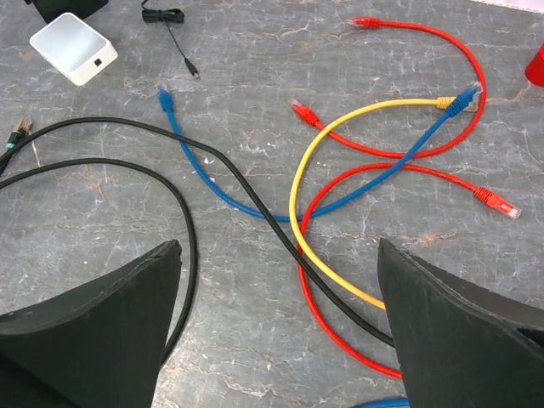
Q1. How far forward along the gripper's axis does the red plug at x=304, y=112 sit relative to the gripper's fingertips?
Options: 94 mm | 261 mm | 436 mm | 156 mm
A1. 261 mm

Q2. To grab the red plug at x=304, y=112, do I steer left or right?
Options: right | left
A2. right

